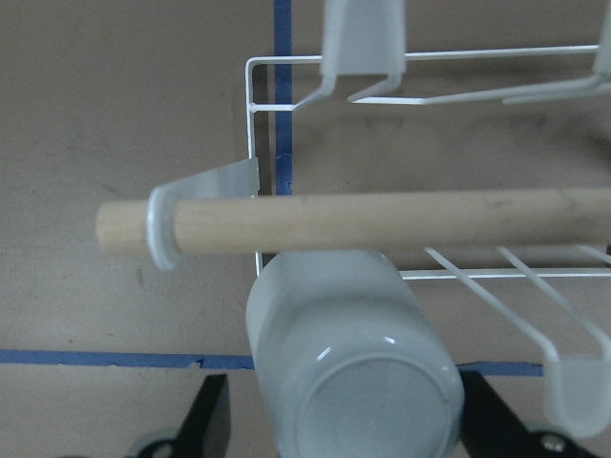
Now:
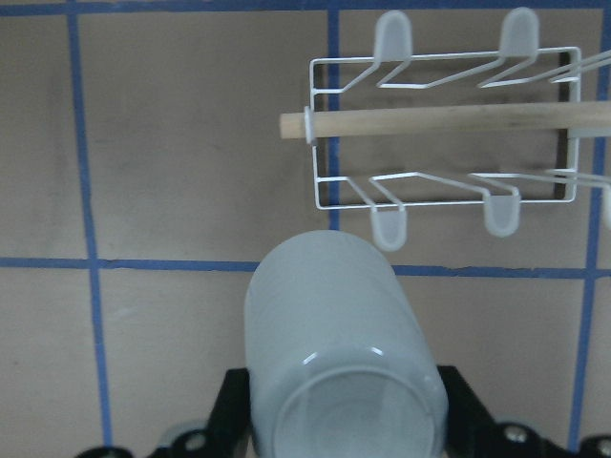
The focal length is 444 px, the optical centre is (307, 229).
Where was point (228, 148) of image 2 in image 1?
[127, 190]
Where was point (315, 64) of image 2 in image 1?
[254, 65]
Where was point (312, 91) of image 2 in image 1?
[250, 107]
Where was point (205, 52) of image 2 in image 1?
[87, 45]
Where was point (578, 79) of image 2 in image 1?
out of view
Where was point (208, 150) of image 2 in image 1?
[97, 192]
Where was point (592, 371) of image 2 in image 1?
out of view
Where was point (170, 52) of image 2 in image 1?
[33, 45]
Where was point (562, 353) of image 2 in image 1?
out of view
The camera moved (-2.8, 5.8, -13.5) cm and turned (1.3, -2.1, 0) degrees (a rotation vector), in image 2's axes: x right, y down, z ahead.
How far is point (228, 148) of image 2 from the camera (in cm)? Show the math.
Match in image 1: (127, 190)
Lens distortion: small
Without the rotation = (127, 190) rotated by (-1.3, 2.1, 0) degrees = (146, 201)
Parallax in x = 146 - 228 = -82 px
Pixels from centre = 146 - 307 = -161 px
Depth = (focal length * move right - pixels from centre * move ahead) / parallax = (444 * (-2.8) - (-161) * (-13.5)) / (-82) = (-1243.2 - 2173.5) / (-82) = -3416.7 / (-82) = 41.7 cm
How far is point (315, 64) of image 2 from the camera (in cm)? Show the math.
Match in image 1: (254, 65)
Lens distortion: small
Without the rotation = (254, 65) rotated by (-1.3, 2.1, 0) degrees = (271, 77)
Parallax in x = 271 - 315 = -44 px
Pixels from centre = 271 - 307 = -36 px
Depth = (focal length * move right - pixels from centre * move ahead) / parallax = (444 * (-2.8) - (-36) * (-13.5)) / (-44) = (-1243.2 - 486) / (-44) = -1729.2 / (-44) = 39.3 cm
